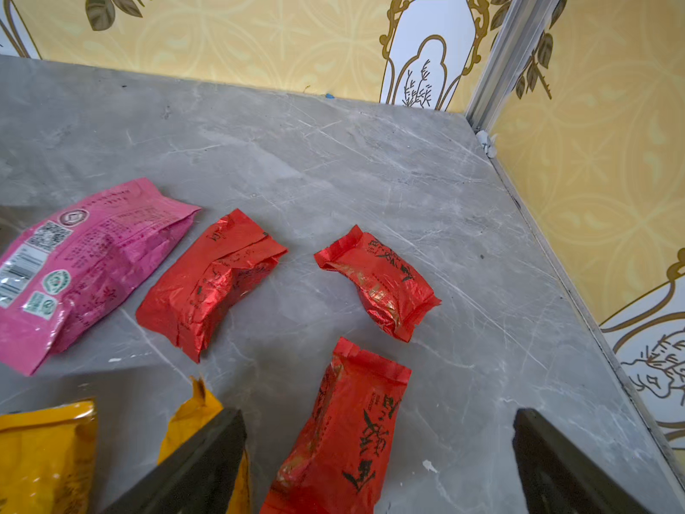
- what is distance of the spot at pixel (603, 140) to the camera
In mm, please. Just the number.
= 294
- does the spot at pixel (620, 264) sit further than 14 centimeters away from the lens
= yes
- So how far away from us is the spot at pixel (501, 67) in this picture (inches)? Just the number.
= 16.8
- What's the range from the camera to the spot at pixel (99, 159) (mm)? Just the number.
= 302
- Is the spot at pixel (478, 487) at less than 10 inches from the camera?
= yes
